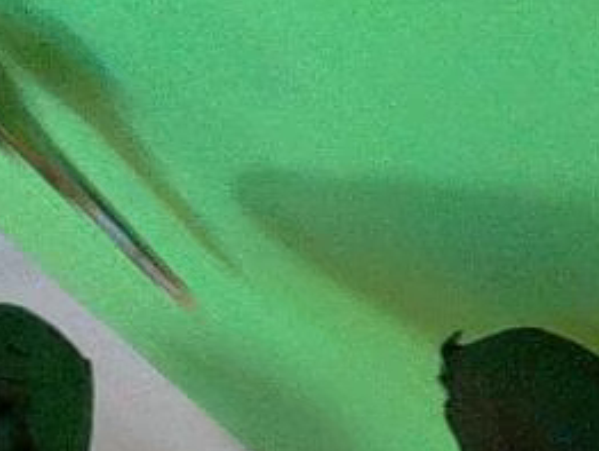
Give an estimate of the distance between the spot at pixel (147, 339) and the spot at pixel (211, 81). Use centimeters. Roughly is fine. Use a full sentence. Answer: The distance of the spot at pixel (147, 339) from the spot at pixel (211, 81) is about 10 cm.
Which object lies further away from the lens, the spot at pixel (12, 67) or the spot at pixel (147, 339)? Use a full sentence. Answer: When the spot at pixel (12, 67) and the spot at pixel (147, 339) are compared by camera distance, the farther is the spot at pixel (147, 339).
nearer the camera? the spot at pixel (533, 113) or the spot at pixel (209, 204)
Use a full sentence. Answer: Comparing how far the spot at pixel (533, 113) and the spot at pixel (209, 204) are from the camera, the nearer is the spot at pixel (533, 113).
Depth of the spot at pixel (211, 81) from the viewer, in centimeters? Roughly is fine. Use a full sentence. Answer: The depth of the spot at pixel (211, 81) is 10 cm.
What's the depth to the spot at pixel (481, 188), in centimeters? Roughly is fine. Use a full sentence. Answer: Seen from the camera, the spot at pixel (481, 188) lies at a depth of 9 cm.
How far apart are the spot at pixel (481, 188) and the spot at pixel (12, 67) in real space, point to point, in centimeters? Roughly is fine. Use a full sentence. Answer: A string stretched from the spot at pixel (481, 188) to the spot at pixel (12, 67) would measure 7 cm.
Need depth of the spot at pixel (501, 161) from the camera. Use centimeters. Roughly is fine. Use a full sentence. Answer: In this image, the depth of the spot at pixel (501, 161) is roughly 9 cm.
Length of the straight line joining the spot at pixel (501, 161) and the spot at pixel (209, 204), in centimeters? Roughly is fine. Use a full sentence. Answer: The spot at pixel (501, 161) and the spot at pixel (209, 204) sit about 5 cm from each other.
